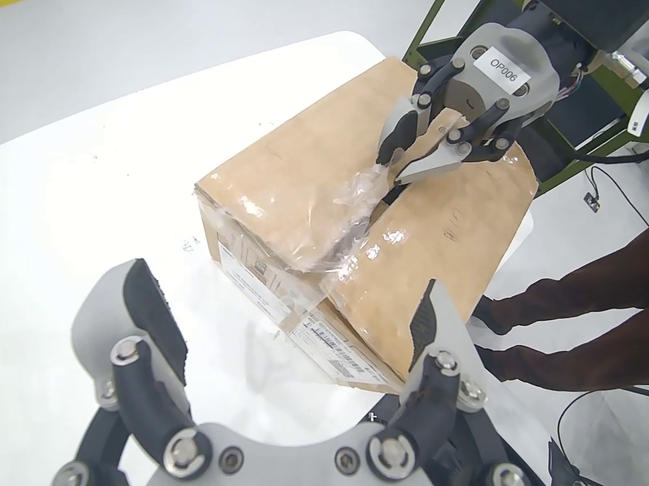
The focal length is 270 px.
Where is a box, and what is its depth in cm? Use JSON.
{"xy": [298, 224], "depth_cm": 22.2}
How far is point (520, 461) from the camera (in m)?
0.598
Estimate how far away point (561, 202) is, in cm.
154.6
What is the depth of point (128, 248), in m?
0.355
